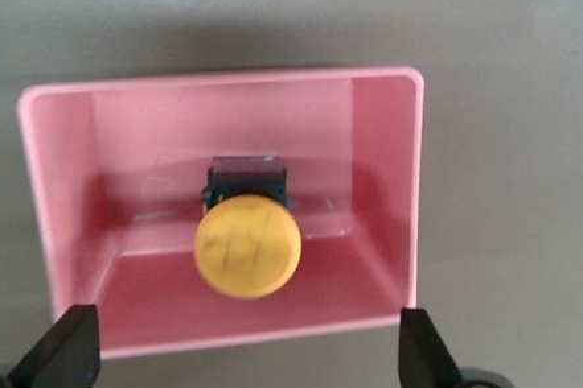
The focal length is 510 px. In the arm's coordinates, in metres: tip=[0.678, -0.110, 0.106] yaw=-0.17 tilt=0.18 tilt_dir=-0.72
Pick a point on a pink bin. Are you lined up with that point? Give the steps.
Pink bin: at (120, 152)
Going straight down, the gripper lands at: (247, 285)
Gap right in the image ≈ -0.054 m
Gap up in the image ≈ 0.033 m
Image right, in the arm's axes = (cos(yaw), sin(yaw)) = (cos(-0.17), sin(-0.17)) = (0.986, -0.169)
Image up, in the arm's axes = (-sin(yaw), cos(yaw)) = (0.169, 0.986)
Move = gap right · image right + gap up · image up = -0.054 · (0.986, -0.169) + 0.033 · (0.169, 0.986) = (-0.048, 0.042) m
Target = tip + move = (0.678, -0.110) + (-0.048, 0.042) = (0.630, -0.068) m
Length of the move = √((-0.048)² + 0.042²) = 0.064 m
Lined up (within 0.02 m)? 0.064 ≥ 0.02, so no
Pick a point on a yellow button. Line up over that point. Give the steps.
Yellow button: at (247, 238)
Going straight down, the gripper lands at: (247, 285)
Gap right in the image ≈ 0.000 m
Gap up in the image ≈ 0.018 m
Image right, in the arm's axes = (cos(yaw), sin(yaw)) = (cos(-0.17), sin(-0.17)) = (0.986, -0.169)
Image up, in the arm's axes = (-sin(yaw), cos(yaw)) = (0.169, 0.986)
Move = gap right · image right + gap up · image up = 0.000 · (0.986, -0.169) + 0.018 · (0.169, 0.986) = (0.003, 0.018) m
Target = tip + move = (0.678, -0.110) + (0.003, 0.018) = (0.681, -0.092) m
Length of the move = √(0.003² + 0.018²) = 0.018 m
Already lined up (within 0.02 m)? 0.018 < 0.02, so yes
